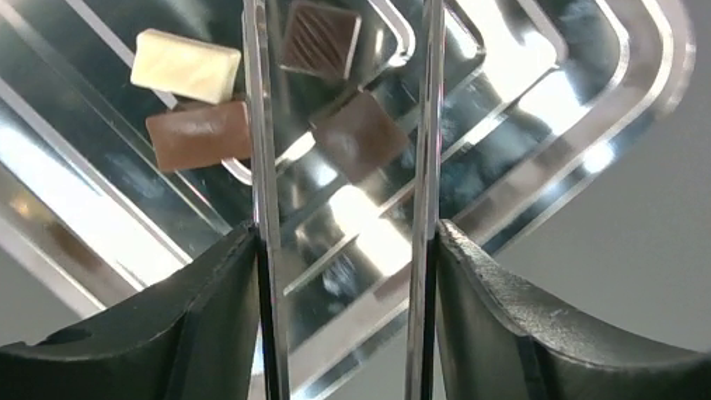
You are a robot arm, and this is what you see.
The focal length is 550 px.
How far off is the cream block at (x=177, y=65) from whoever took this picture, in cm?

About 19 cm from the camera.

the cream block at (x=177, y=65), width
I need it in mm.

Best guess: 20 mm.

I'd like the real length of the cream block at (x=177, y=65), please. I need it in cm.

I'd put the cream block at (x=177, y=65) at 4 cm.

